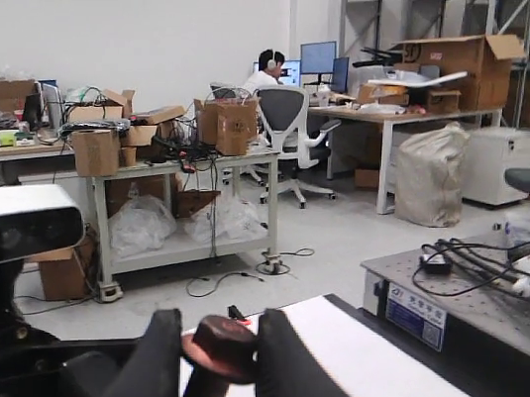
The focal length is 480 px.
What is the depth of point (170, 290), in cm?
264.0
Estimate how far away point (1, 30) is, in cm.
359.9
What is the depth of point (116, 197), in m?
2.781
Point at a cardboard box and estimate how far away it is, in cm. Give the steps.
Location: (9, 93)
Edges: (14, 81), (15, 110)
Size in the image = sqrt((15 - 14)**2 + (110 - 81)**2) = 29 px
Physical size ~ 20.1 cm
Distance = focal length * physical size / size in the image = 480 * 20.1 / 29 = 332.7 cm
